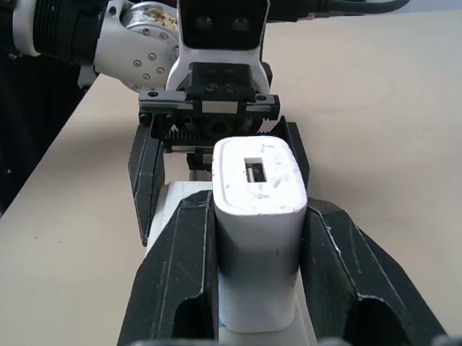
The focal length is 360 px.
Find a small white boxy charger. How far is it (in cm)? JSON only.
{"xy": [260, 223], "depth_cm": 8.1}
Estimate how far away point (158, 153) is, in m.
0.17
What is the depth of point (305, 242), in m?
0.08
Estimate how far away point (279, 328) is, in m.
0.10
